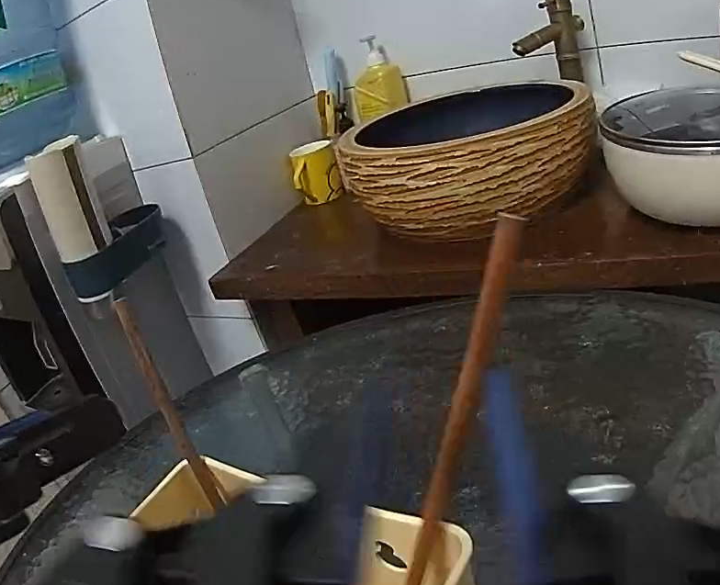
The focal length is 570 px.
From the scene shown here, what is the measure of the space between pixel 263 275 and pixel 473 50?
56.7cm

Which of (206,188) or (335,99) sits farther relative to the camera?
(335,99)

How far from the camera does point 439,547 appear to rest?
0.585 ft

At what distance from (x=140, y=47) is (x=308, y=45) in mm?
417

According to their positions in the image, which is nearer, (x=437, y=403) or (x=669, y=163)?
(x=437, y=403)

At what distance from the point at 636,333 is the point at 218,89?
76.2 centimetres

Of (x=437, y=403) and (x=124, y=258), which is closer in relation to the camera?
(x=437, y=403)

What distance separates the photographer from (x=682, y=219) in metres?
0.58

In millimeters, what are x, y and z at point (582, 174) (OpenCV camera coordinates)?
(302, -158, 716)

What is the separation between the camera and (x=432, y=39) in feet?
3.26

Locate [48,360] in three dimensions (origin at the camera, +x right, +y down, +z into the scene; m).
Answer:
(-0.555, 0.131, 0.890)

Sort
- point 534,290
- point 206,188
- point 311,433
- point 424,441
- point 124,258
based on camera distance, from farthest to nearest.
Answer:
point 206,188
point 124,258
point 534,290
point 311,433
point 424,441

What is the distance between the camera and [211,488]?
9.44 inches

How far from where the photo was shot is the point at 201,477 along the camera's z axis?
0.24 metres

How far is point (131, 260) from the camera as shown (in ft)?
2.72

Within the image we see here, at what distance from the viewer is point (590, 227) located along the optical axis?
26.49 inches

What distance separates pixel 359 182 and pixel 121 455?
1.513ft

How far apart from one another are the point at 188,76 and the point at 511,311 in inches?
24.78

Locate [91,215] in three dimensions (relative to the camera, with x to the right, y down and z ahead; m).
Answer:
(-0.396, -0.102, 0.756)

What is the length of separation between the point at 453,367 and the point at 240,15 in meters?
0.78

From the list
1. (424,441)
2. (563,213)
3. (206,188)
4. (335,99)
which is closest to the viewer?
(424,441)

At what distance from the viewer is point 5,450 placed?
145mm

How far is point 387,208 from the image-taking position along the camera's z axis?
75.0 cm
